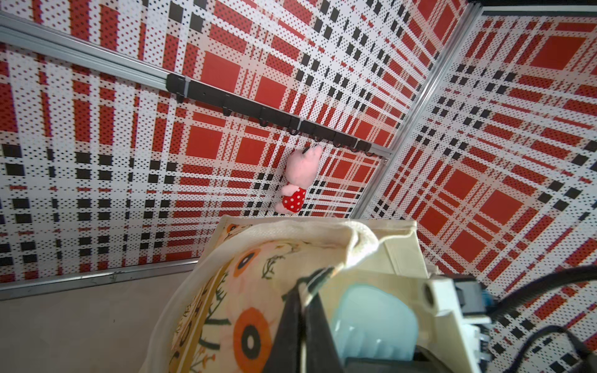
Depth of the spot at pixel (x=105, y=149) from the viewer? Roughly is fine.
0.40 metres

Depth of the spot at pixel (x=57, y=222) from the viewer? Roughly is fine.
0.42 metres

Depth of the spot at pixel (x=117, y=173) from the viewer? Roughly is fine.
0.43 metres

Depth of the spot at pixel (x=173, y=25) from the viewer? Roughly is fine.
0.35 metres

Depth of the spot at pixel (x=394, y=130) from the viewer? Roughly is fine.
0.81 metres

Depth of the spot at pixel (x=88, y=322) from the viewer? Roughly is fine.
0.41 metres

